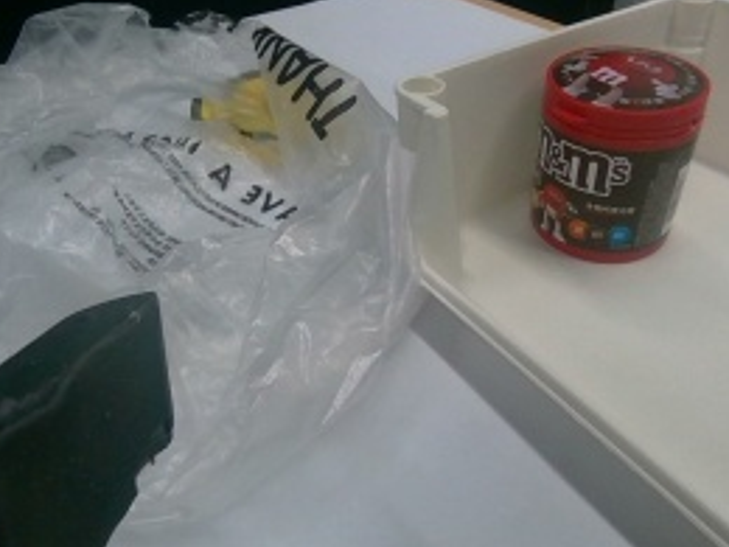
Please report the distance between the lens and the point at (293, 525). Tell me briefly. Answer: The point at (293, 525) lies at roughly 18.7cm from the camera.
Range to the white tray at pixel (719, 405)? Tell me briefly. Answer: The distance between the lens and the white tray at pixel (719, 405) is 20.5cm.
Tell me the distance between the point at (539, 192) and the white tray at pixel (719, 405). Tell me briefly. Answer: As the crow flies, the point at (539, 192) to the white tray at pixel (719, 405) is 11.3cm.
